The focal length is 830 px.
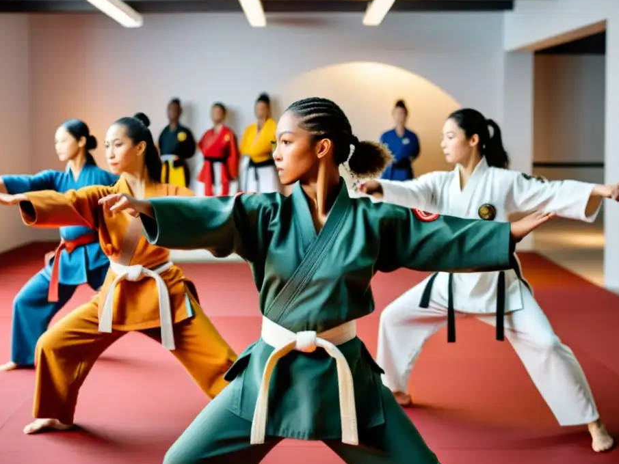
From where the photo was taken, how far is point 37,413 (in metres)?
2.90

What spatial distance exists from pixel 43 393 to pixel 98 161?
6.22 meters

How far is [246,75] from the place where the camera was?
855 centimetres

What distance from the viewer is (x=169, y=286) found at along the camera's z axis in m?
2.88

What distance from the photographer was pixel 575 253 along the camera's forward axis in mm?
7996

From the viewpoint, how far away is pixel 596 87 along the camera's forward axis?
38.3ft

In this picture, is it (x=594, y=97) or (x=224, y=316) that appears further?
(x=594, y=97)

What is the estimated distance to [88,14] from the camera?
8483 millimetres

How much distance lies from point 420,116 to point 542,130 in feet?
11.5

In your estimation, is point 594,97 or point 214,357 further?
point 594,97

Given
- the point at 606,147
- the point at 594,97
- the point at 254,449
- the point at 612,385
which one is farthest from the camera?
the point at 594,97

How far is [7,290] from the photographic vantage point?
592 centimetres

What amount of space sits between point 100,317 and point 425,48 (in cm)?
640

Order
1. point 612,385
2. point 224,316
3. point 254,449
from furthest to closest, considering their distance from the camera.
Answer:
1. point 224,316
2. point 612,385
3. point 254,449

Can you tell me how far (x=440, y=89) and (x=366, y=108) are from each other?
31.2 inches

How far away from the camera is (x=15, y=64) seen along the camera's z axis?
818 cm

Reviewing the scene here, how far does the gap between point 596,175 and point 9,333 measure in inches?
373

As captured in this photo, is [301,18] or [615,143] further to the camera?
[301,18]

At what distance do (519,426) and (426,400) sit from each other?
1.47 feet

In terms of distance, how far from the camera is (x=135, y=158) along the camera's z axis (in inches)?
115

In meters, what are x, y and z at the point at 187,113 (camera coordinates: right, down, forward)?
(-1.26, -1.22, 8.53)

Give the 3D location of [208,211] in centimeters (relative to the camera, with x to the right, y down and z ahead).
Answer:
(-22, -4, 179)

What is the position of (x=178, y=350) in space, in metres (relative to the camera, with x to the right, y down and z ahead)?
(-0.45, 0.41, 2.85)
